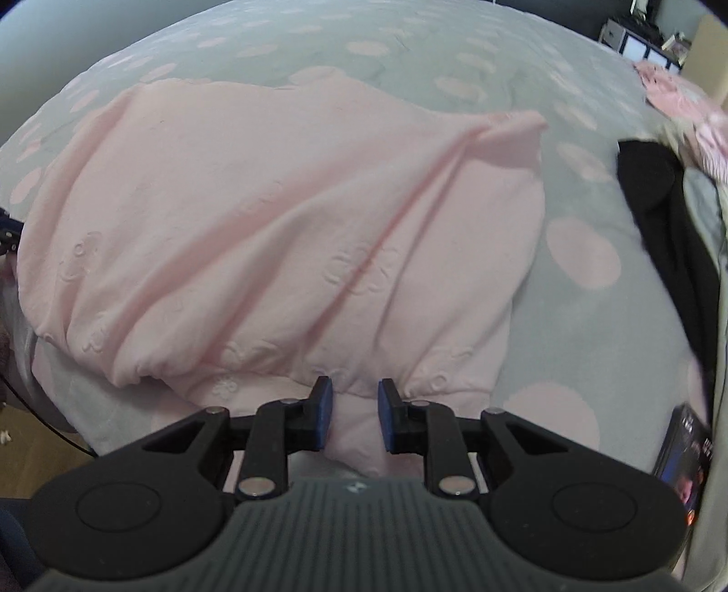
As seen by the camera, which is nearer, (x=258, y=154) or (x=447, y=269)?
(x=447, y=269)

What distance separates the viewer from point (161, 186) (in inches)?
6.98

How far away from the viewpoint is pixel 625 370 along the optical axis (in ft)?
0.572

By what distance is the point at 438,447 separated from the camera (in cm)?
7.0

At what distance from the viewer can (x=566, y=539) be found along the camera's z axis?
0.037 metres

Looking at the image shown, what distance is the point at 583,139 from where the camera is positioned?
31.5cm

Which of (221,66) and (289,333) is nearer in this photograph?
(289,333)

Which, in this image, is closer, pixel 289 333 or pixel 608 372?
pixel 289 333

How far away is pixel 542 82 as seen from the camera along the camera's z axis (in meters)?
0.402

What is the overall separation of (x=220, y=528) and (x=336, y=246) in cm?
11.9

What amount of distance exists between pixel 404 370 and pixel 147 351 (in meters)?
0.109

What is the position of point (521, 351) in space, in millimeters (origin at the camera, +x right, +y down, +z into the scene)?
(94, 26, 182)

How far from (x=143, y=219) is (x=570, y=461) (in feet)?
0.704

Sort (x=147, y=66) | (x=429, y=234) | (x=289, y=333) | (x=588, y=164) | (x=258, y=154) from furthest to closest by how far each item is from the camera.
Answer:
(x=147, y=66) → (x=588, y=164) → (x=258, y=154) → (x=429, y=234) → (x=289, y=333)

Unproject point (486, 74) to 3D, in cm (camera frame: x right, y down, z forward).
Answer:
(18.4, -34.0, 38.8)

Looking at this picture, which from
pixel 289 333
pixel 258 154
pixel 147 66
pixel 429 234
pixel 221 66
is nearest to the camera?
pixel 289 333

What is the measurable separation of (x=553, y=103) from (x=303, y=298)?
0.467 m

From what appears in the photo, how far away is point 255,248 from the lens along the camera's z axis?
0.469 feet

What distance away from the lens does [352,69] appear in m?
0.364

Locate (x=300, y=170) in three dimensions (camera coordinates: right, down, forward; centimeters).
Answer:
(-3.3, -7.5, 17.5)

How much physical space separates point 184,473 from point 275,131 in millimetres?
215

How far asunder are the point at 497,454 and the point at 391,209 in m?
0.117

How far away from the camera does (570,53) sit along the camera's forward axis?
576 mm
